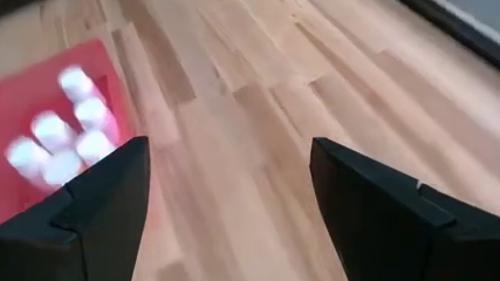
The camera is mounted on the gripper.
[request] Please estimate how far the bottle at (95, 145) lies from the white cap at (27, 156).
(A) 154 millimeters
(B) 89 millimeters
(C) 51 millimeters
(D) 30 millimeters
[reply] (B) 89 millimeters
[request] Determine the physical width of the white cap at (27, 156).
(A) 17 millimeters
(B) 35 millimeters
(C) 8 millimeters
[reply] (B) 35 millimeters
